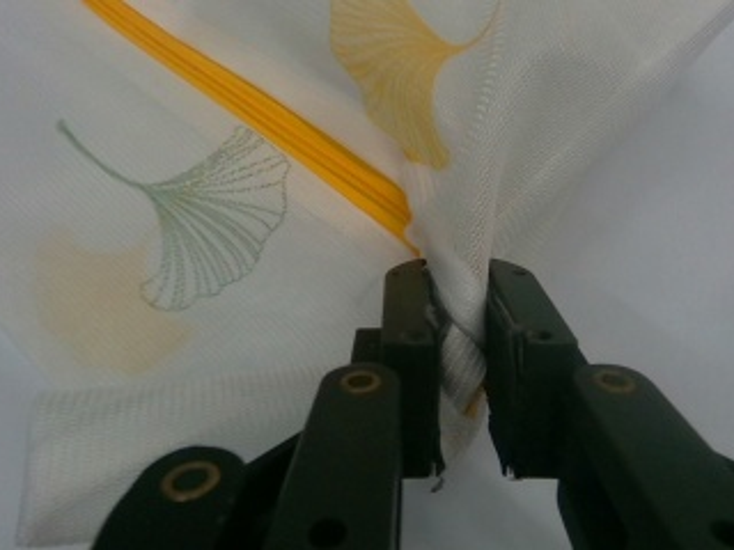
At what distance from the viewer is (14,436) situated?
123mm

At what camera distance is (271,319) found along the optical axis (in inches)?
4.95

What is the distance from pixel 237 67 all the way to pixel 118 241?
0.236ft

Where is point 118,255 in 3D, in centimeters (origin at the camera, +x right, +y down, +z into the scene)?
(-6.7, -0.5, 14.1)

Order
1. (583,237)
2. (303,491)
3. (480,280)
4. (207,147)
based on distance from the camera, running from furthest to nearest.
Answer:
(207,147), (583,237), (480,280), (303,491)

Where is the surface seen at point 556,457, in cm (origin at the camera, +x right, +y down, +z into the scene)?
(2.9, 2.8, 7.3)

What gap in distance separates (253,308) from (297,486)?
78 mm

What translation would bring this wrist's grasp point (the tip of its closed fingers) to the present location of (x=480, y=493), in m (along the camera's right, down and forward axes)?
(0.007, 0.044, 0.000)

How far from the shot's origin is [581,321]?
12.6 centimetres

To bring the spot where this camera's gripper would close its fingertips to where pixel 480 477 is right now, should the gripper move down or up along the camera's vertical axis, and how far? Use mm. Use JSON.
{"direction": "down", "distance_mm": 38}

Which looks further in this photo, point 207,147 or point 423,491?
point 207,147

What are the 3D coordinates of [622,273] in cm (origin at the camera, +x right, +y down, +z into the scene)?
(6.9, 0.0, 12.8)

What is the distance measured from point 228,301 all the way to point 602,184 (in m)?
0.100

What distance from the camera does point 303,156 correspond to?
0.153 metres

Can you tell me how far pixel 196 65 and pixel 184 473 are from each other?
15.2cm

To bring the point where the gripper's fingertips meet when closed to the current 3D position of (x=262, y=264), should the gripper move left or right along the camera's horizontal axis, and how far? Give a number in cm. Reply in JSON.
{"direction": "left", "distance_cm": 4.6}

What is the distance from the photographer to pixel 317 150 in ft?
0.504

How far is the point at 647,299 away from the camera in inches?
4.93

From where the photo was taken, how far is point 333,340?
0.400 ft

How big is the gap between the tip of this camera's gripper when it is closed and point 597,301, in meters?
0.045

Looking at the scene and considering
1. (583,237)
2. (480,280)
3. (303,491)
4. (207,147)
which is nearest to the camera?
(303,491)

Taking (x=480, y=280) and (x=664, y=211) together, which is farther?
(x=664, y=211)

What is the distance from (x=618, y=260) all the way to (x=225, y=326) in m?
0.104

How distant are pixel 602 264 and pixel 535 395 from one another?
6.8 cm

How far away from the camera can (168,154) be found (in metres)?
0.161

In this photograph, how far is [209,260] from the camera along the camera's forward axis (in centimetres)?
13.7

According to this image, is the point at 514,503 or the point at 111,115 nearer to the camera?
the point at 514,503
